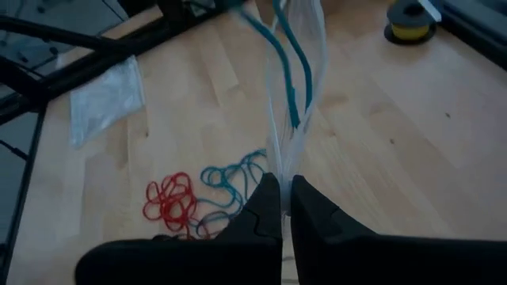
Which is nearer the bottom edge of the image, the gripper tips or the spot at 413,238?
the spot at 413,238
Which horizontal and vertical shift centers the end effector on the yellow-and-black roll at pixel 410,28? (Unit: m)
right 0.201 m; up 0.080 m
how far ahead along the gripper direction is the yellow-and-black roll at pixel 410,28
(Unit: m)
approx. 0.287 m
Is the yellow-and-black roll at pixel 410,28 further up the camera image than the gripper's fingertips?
yes
